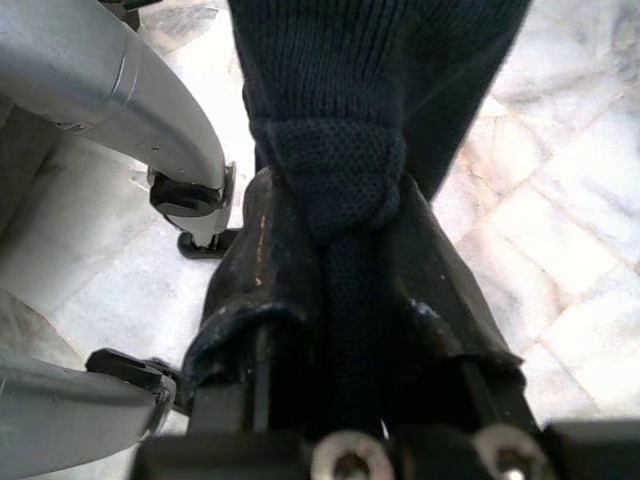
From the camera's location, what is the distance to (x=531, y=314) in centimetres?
76.8

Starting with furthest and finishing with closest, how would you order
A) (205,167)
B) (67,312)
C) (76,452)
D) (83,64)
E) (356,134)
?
(67,312), (205,167), (76,452), (83,64), (356,134)

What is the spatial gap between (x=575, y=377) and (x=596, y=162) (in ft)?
1.524

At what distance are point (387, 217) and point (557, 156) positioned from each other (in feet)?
3.208

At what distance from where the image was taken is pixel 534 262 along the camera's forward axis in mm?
802

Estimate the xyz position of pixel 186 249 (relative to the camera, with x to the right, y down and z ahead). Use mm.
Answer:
(-248, 28, 747)

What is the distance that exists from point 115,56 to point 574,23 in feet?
3.718

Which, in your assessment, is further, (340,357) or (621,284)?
(621,284)

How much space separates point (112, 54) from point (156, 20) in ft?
2.531

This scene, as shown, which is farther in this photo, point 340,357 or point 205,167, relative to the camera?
point 205,167

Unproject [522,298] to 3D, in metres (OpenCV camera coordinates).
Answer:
(0.390, 0.124, 0.778)

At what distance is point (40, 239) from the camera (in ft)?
2.574

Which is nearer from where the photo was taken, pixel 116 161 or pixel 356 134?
pixel 356 134

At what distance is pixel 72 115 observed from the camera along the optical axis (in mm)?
286

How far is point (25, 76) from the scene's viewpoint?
0.247 m

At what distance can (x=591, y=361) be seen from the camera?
0.742 metres

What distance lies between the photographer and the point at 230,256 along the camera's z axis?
6.5 centimetres

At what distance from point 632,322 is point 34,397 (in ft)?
3.059

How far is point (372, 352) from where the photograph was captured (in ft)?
0.209

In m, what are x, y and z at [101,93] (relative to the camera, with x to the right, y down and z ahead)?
(-0.152, -0.098, 0.280)

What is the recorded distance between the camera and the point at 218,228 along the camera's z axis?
566 millimetres

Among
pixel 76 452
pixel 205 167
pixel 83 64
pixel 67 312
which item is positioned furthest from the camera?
pixel 67 312

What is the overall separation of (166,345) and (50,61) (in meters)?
0.569
